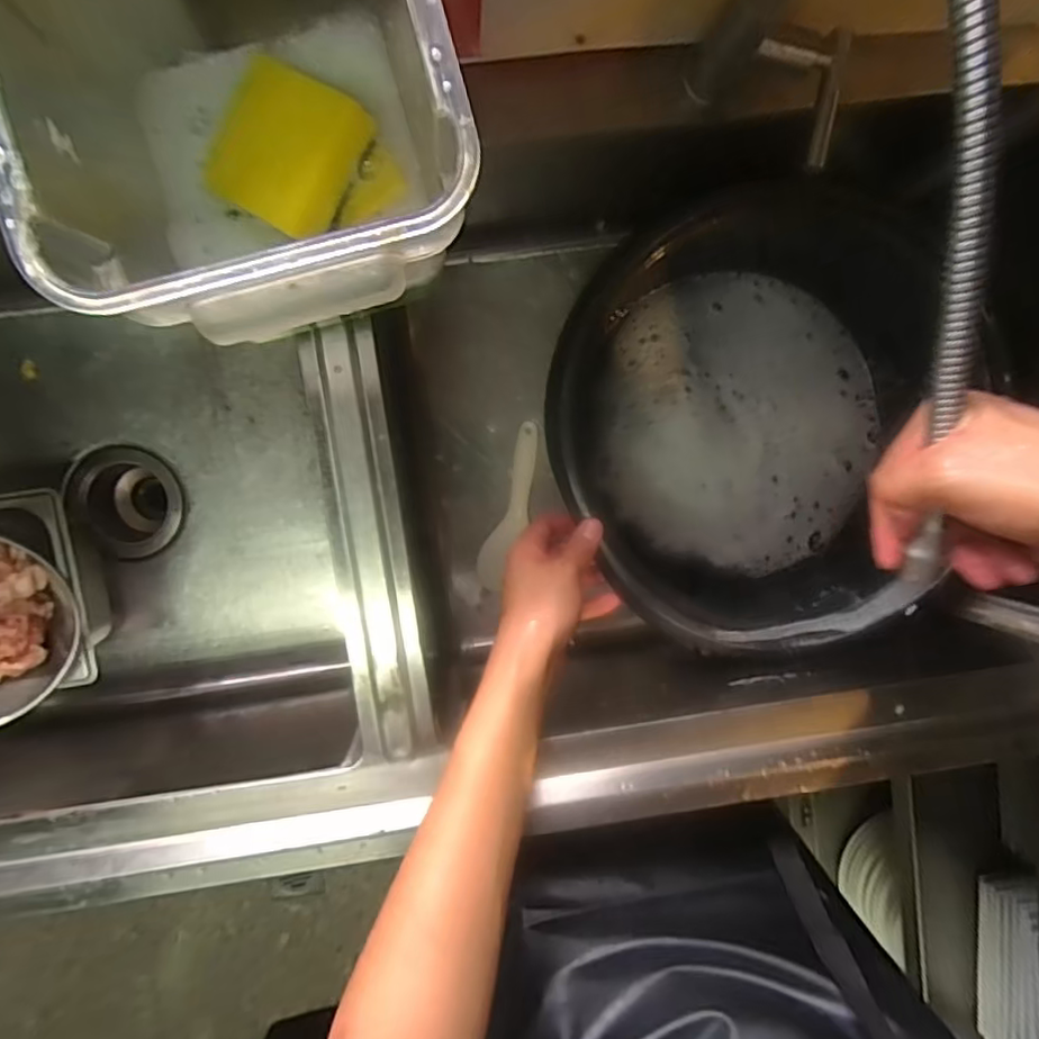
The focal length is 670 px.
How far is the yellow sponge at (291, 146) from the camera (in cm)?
36.1
